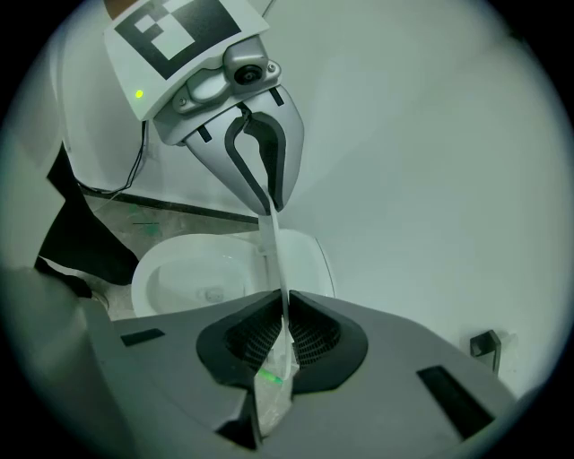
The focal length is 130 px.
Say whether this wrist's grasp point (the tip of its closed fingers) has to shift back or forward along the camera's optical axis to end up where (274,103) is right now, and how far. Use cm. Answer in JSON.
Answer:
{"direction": "back", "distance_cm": 2.3}

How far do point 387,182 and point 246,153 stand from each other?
0.659 m

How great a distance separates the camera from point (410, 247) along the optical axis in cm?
43.5

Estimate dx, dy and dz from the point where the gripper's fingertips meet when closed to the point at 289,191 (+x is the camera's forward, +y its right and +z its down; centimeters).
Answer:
(2.4, 0.8, -8.7)

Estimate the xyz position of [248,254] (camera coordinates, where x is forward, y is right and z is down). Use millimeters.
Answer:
(455, -135, 98)

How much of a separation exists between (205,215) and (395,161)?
1133 millimetres

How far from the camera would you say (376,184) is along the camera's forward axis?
1.894 ft

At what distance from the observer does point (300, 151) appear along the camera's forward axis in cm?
11.4

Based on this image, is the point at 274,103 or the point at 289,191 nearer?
the point at 274,103

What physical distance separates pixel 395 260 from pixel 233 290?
630 mm

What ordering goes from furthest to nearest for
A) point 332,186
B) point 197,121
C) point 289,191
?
point 332,186
point 289,191
point 197,121

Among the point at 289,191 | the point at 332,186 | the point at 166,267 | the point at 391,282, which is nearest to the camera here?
the point at 289,191

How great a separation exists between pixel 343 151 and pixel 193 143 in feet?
2.472

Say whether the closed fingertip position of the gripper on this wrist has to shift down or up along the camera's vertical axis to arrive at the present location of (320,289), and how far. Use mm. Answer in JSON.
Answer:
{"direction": "down", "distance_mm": 144}

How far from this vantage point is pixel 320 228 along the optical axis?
2.665 feet

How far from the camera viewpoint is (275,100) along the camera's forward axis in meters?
0.083

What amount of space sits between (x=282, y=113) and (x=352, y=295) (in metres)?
0.741

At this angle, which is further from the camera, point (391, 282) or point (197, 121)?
point (391, 282)

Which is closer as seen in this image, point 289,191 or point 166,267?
point 289,191

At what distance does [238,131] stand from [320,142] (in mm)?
609

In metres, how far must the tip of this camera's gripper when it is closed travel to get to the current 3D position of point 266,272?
0.375

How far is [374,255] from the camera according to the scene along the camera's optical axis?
551 mm

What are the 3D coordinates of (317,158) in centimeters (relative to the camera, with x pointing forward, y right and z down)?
(65.9, 15.3, -35.5)

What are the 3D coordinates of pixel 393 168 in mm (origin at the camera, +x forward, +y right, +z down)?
(513, 493, -267)

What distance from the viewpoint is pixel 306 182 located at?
2.660ft

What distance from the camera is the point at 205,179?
61.6 centimetres

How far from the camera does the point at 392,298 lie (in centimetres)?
45.0
